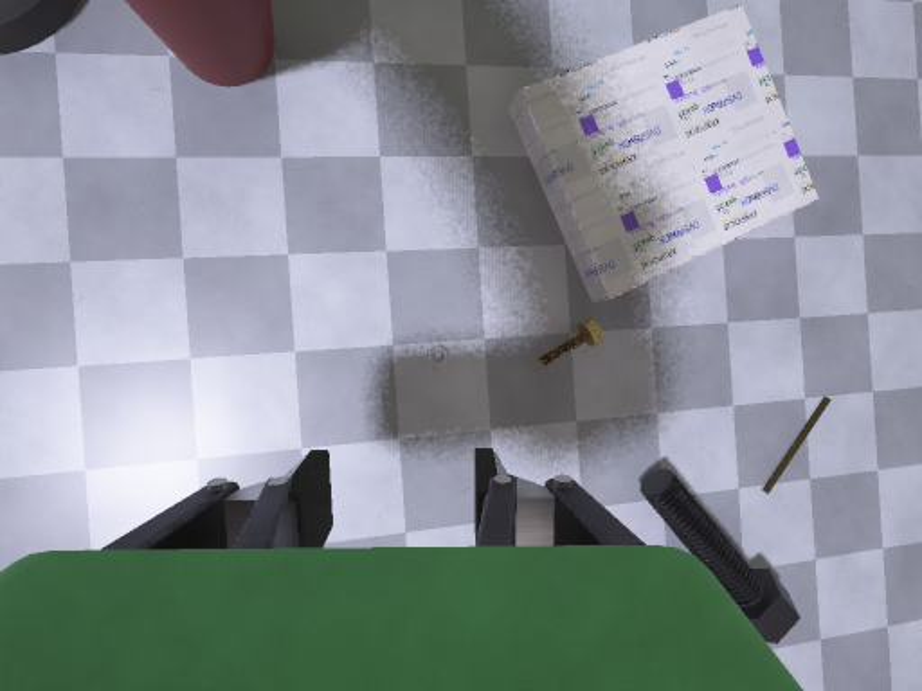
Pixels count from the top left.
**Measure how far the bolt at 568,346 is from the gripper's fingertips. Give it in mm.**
roughly 138 mm

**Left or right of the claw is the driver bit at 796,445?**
right

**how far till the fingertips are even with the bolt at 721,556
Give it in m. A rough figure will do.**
roughly 0.09 m

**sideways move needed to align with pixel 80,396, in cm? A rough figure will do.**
left: 15 cm

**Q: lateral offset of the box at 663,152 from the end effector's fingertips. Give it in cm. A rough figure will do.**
right: 12 cm

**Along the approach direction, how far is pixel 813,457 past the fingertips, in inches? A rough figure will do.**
roughly 5 in

